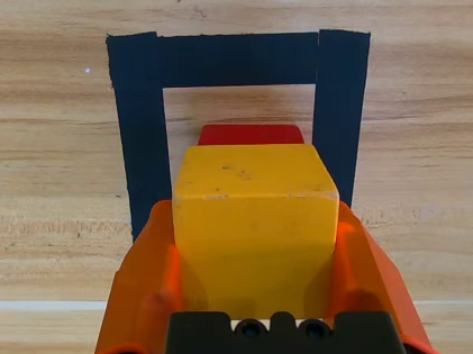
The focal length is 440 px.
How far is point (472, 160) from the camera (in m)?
0.19
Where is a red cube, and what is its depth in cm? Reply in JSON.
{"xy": [252, 134], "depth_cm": 17.6}
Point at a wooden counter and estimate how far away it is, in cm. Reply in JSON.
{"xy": [467, 136], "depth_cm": 18.6}
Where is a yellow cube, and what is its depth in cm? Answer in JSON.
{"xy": [256, 223], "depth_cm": 11.4}
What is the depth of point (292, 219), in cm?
11.3
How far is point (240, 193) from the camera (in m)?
0.11
